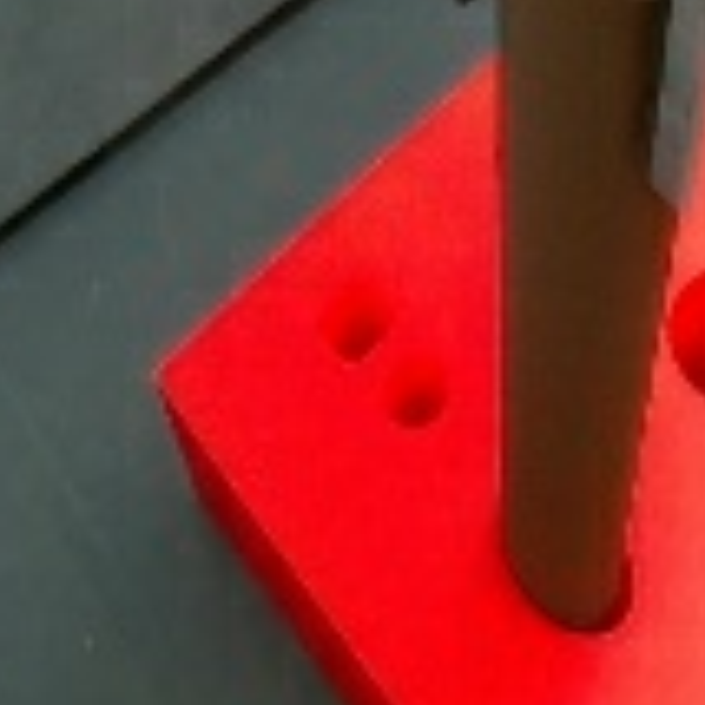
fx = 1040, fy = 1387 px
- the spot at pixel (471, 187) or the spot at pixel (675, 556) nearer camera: The spot at pixel (675, 556).
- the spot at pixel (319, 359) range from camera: 11 inches.
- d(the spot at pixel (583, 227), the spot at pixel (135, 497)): 8 inches.
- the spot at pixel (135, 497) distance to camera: 13 inches.
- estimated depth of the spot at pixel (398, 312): 11 inches.
